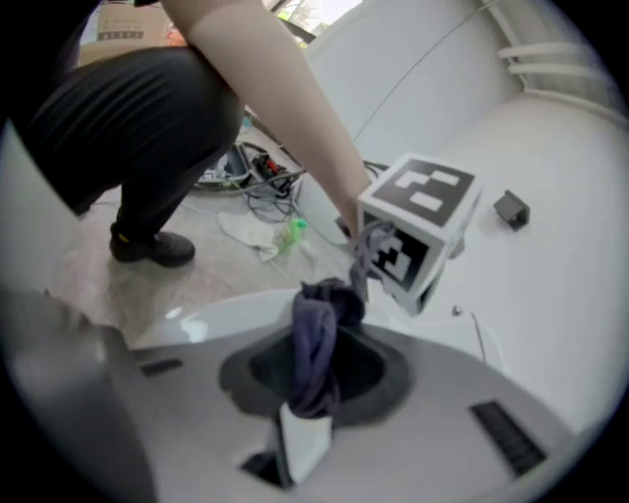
[INFO] the cloth at column 319, row 335 camera depth (m): 0.087
[INFO] sensor-to-surface at column 308, row 192 distance (m): 0.916
[INFO] the surface at column 256, row 206 distance from viewpoint (m): 0.767
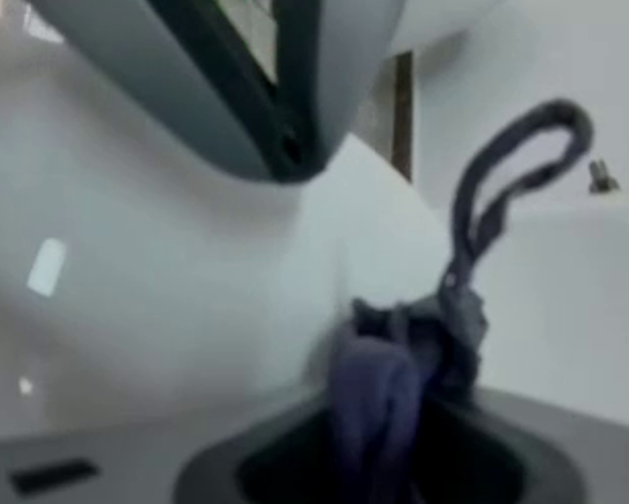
[INFO] the cloth at column 390, row 402 camera depth (m): 0.087
[INFO] sensor-to-surface at column 277, row 117 distance (m): 0.063
[INFO] the surface at column 437, row 394 distance from viewpoint (m): 0.092
